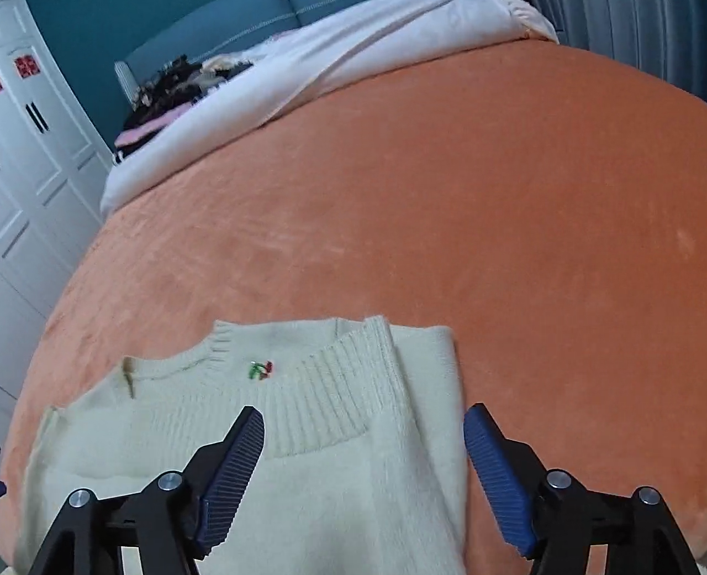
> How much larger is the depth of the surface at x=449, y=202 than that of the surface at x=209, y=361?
The surface at x=449, y=202 sits 6.8 cm further back.
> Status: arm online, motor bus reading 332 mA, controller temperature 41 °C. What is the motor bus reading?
332 mA
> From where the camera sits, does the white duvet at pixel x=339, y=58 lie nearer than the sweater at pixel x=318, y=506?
No
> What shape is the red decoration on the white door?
Roughly square
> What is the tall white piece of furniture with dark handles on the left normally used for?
It is normally used for storing clothes and other belongings.
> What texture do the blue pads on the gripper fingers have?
Fine parallel ridges
